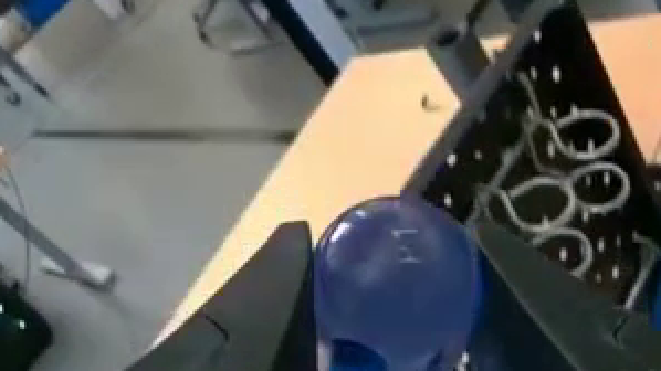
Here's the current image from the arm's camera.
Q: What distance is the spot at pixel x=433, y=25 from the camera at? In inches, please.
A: 121.5 in
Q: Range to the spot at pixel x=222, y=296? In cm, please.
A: 8.0 cm
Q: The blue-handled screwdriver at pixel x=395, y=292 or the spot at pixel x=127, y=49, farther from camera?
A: the spot at pixel x=127, y=49
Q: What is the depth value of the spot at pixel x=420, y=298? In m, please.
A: 0.089 m
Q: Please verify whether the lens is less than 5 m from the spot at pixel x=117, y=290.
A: yes
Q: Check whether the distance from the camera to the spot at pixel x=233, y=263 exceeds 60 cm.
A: yes
